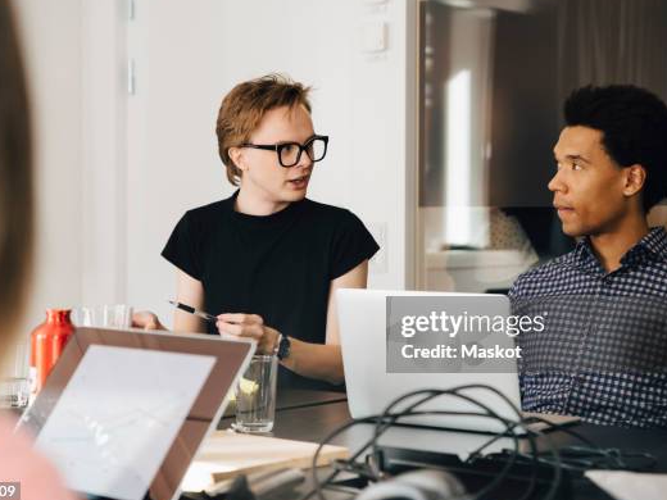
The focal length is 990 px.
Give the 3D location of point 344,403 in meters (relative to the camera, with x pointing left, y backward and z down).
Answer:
(-0.02, -1.99, 0.31)

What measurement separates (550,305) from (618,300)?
0.17 metres

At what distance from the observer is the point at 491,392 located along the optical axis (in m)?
1.56

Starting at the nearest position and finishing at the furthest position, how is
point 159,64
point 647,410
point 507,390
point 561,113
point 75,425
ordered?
point 75,425, point 507,390, point 647,410, point 561,113, point 159,64

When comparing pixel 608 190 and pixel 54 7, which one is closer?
pixel 608 190

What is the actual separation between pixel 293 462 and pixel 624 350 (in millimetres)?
1231

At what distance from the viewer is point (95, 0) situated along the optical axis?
13.3 feet

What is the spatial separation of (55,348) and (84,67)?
104 inches

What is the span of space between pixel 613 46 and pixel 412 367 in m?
1.77

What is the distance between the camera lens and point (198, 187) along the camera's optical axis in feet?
12.8

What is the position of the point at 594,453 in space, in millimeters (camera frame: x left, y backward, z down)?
(-358, -1365, 279)

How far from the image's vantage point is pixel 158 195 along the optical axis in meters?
4.00

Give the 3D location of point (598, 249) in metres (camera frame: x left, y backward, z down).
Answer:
(-0.64, -2.41, 0.00)

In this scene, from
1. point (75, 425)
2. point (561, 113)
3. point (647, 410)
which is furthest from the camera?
point (561, 113)

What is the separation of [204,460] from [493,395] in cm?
51

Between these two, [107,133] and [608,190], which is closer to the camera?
[608,190]

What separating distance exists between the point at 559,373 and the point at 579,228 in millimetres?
368

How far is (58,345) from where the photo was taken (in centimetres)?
168

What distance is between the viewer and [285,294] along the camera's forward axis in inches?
103

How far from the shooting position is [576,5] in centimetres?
310

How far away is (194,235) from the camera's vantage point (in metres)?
2.72

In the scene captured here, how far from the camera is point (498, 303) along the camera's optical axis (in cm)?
155

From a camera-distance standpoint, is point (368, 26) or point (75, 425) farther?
point (368, 26)
